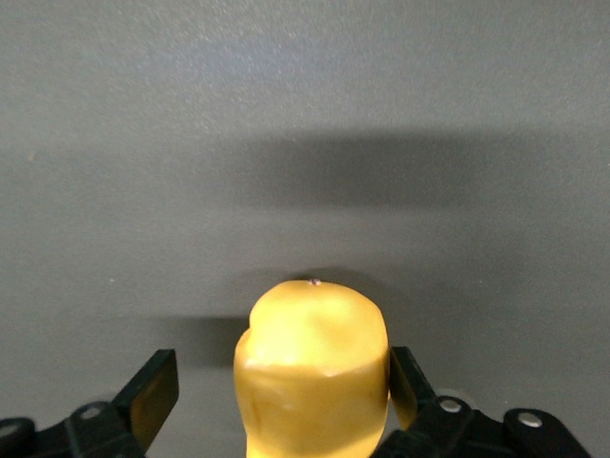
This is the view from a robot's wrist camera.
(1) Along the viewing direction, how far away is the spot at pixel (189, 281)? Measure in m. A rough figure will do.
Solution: 0.16 meters.
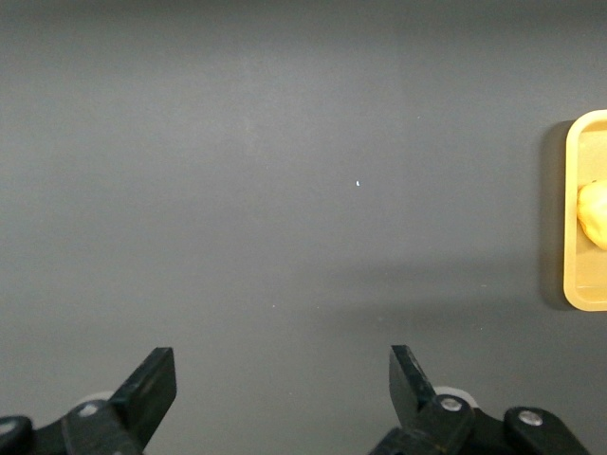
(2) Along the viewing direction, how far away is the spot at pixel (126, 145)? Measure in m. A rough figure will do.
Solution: 0.53 meters.
